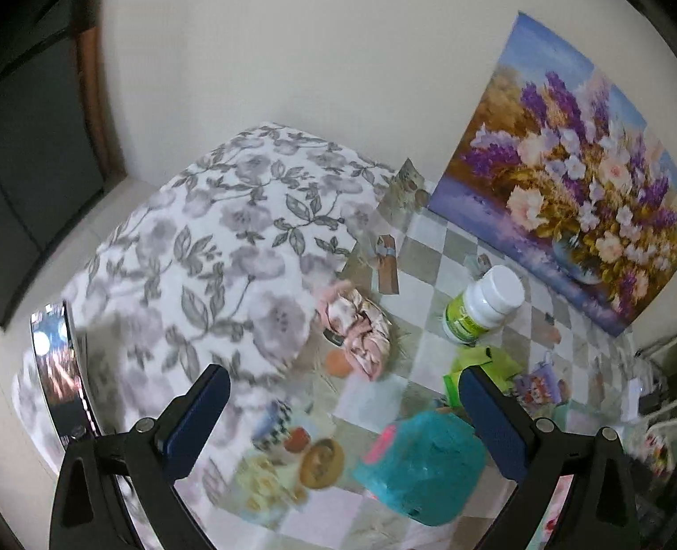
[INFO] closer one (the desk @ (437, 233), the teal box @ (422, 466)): the teal box
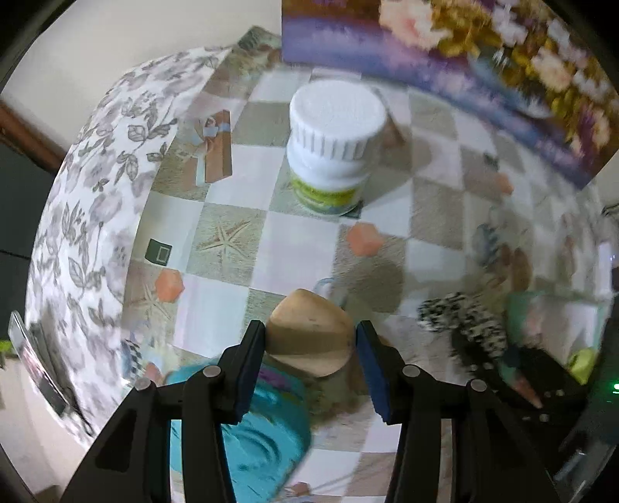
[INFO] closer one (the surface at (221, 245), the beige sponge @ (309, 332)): the beige sponge @ (309, 332)
